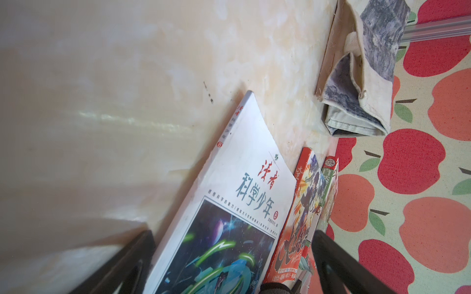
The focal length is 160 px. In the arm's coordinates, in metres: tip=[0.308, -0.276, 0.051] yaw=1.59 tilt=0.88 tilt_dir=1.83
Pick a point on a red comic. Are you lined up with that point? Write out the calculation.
Red comic: at (301, 216)
Where the gripper would land if it went straight down: (200, 214)
Error right in the image ~ 0.210 m
Error up in the image ~ -0.123 m
Image right, in the arm's axes = (cos(yaw), sin(yaw)) = (cos(1.59), sin(1.59)) = (-0.019, 1.000)
Image up, in the arm's axes = (-sin(yaw), cos(yaw)) = (-1.000, -0.019)
Move = error right * image right + error up * image up = 0.210 * (-0.019, 1.000) + (-0.123) * (-1.000, -0.019) = (0.119, 0.212) m
Target = tip + move = (0.308, -0.276) + (0.119, 0.212) = (0.427, -0.064) m
Distance to move = sqrt(0.119**2 + 0.212**2) = 0.243 m
Lined up (within 0.02 m)? 0.243 >= 0.02, so no
